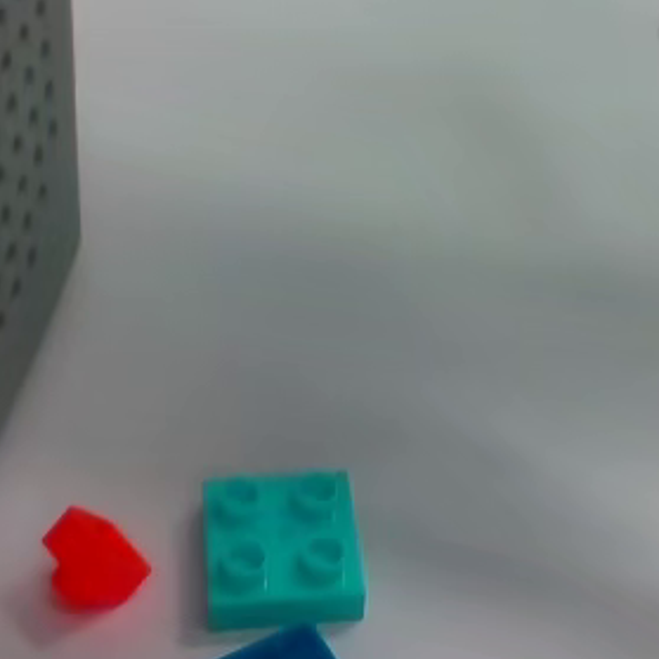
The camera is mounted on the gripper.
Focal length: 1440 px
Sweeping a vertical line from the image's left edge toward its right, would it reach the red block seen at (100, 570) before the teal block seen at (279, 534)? yes
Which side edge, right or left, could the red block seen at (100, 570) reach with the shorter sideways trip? left
